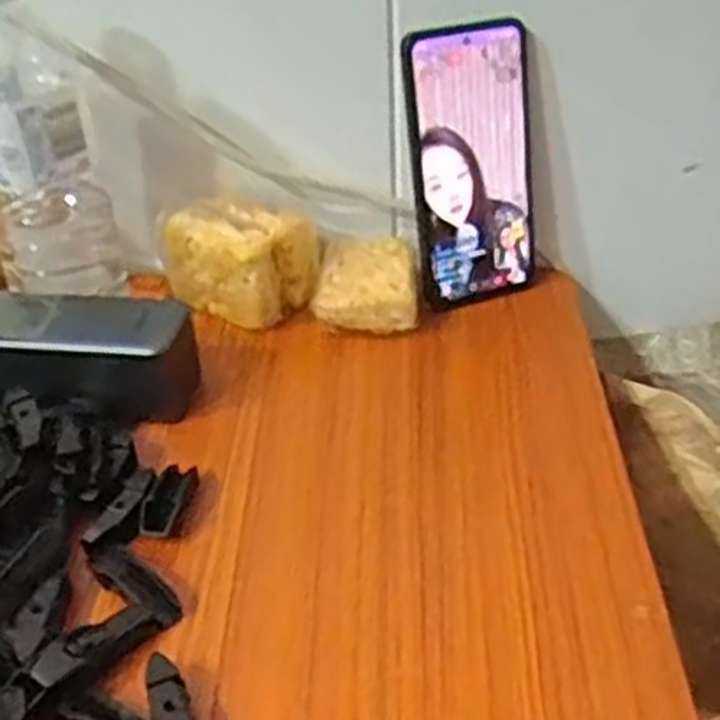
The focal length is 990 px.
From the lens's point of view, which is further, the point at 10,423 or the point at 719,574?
the point at 719,574

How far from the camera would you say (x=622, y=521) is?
0.470 metres

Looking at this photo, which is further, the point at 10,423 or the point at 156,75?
the point at 156,75

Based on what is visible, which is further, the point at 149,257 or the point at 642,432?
the point at 149,257

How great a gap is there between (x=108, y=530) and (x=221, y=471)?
0.238ft

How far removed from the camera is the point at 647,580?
17.18 inches

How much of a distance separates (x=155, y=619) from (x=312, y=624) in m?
0.068

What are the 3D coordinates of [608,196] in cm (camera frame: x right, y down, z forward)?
(17.5, -11.4, 69.9)

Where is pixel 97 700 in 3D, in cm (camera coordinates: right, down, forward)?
(-10.3, 13.3, 38.5)

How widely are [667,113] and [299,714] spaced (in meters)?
0.425

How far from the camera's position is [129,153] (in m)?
0.653

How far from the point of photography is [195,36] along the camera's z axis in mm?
658

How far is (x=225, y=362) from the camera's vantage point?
2.019 ft

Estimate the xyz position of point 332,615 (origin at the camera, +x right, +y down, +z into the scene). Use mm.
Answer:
(-12, 113, 431)

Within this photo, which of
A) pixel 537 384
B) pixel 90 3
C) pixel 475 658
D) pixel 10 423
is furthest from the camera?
pixel 90 3

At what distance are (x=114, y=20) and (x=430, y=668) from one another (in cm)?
45.8

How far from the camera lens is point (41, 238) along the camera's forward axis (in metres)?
0.593

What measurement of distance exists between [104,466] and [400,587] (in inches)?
6.48

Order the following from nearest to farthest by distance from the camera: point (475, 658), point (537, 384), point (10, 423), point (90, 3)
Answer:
point (475, 658) → point (10, 423) → point (537, 384) → point (90, 3)

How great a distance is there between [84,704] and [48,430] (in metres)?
0.177

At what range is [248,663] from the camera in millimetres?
411

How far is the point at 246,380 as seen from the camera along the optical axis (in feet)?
1.956

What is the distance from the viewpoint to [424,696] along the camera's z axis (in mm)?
392
